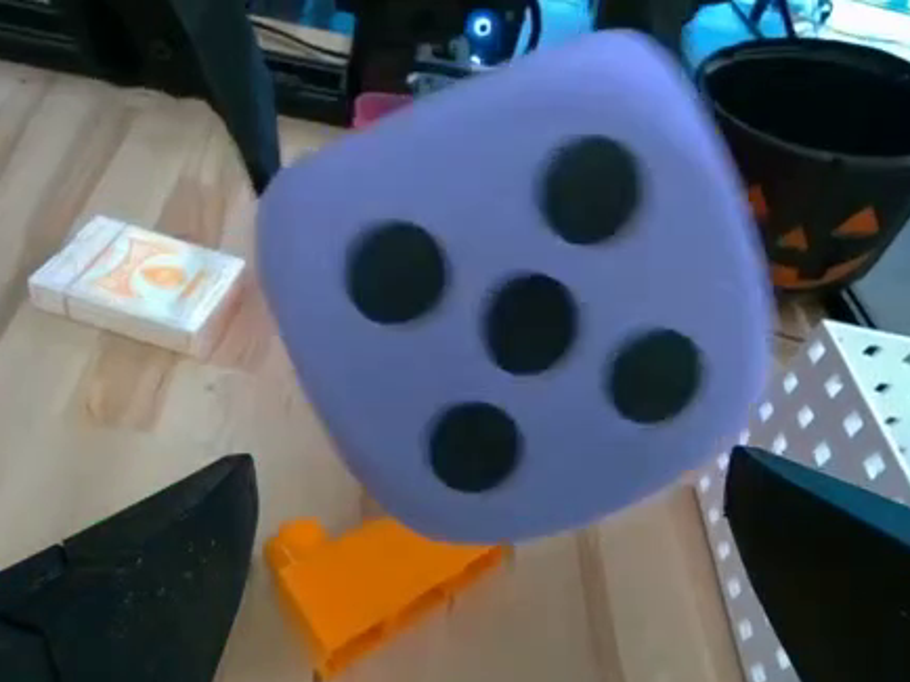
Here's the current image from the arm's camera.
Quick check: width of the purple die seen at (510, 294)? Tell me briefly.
Maybe 0.07 metres.
